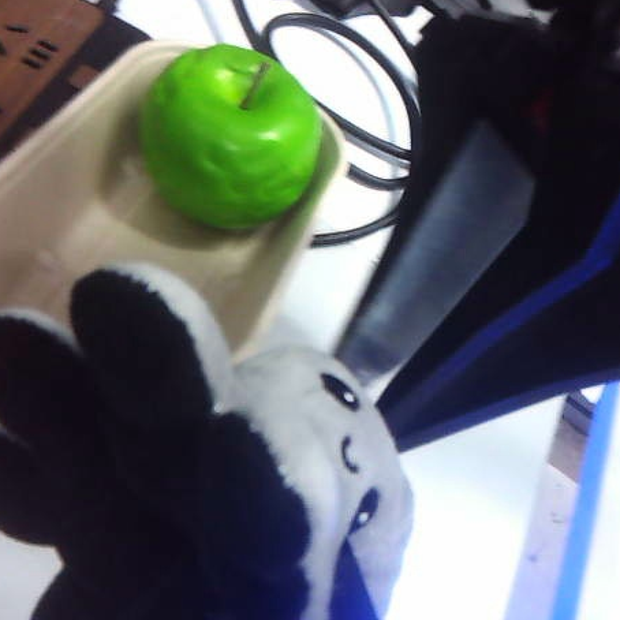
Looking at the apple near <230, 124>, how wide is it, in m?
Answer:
Approx. 0.077 meters
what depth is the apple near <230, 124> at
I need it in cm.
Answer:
Approx. 25.7 centimeters
